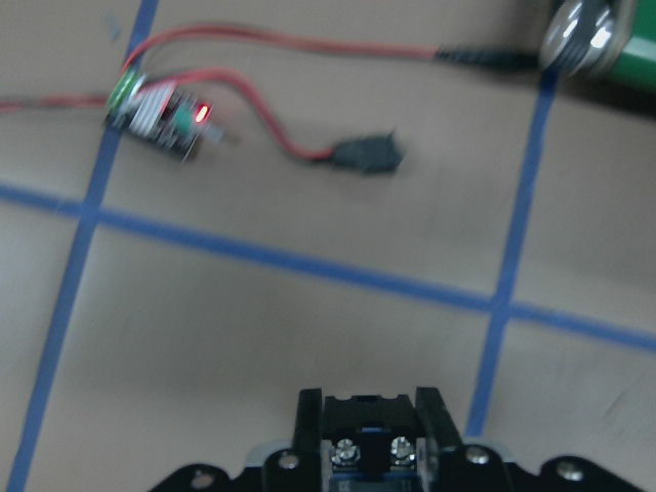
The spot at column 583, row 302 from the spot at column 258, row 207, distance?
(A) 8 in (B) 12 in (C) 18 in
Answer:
A
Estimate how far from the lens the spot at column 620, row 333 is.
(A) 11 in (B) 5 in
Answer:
A
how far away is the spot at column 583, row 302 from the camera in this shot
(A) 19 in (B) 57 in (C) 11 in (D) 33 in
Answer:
C
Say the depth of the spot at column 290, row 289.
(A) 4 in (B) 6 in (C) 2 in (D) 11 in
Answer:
D
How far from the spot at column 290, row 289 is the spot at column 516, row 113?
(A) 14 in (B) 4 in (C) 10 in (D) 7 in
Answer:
D
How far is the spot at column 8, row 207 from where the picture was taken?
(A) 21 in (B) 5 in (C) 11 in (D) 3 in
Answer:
C
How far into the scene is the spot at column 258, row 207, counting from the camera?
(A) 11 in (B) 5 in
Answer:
A
